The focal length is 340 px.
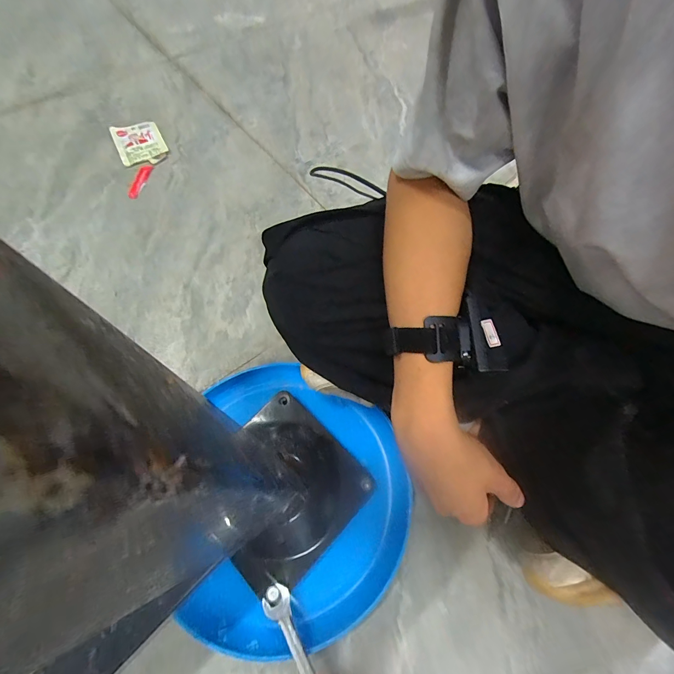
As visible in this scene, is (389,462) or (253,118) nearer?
(389,462)

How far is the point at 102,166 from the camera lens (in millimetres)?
668

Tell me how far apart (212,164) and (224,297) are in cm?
31.4

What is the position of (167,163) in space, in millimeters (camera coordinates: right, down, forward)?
(-327, -335, 659)

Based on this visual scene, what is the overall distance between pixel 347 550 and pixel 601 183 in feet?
1.304

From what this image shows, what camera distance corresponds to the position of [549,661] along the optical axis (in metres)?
0.346

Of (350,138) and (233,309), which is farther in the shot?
(350,138)

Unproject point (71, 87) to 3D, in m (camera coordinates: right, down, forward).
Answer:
(-0.612, -0.574, 0.789)

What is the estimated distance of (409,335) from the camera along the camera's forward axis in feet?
0.890

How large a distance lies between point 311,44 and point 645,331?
3.307 feet

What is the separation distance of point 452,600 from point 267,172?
2.339 ft

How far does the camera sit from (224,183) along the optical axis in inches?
25.46

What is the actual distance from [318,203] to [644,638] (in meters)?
0.710

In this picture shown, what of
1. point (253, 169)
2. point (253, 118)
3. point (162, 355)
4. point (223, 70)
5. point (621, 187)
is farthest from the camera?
point (223, 70)

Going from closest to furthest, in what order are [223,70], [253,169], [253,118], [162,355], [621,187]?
1. [621,187]
2. [162,355]
3. [253,169]
4. [253,118]
5. [223,70]

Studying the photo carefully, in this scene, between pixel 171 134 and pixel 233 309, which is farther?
pixel 171 134

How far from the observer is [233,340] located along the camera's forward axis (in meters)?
0.500

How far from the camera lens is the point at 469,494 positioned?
0.899 ft

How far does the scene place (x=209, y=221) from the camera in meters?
0.606

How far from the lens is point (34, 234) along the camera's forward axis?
0.592 m

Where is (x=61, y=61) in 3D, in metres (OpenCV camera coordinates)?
(-0.654, -0.654, 0.811)

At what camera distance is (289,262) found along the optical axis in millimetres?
313

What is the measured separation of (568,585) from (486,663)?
0.124 m
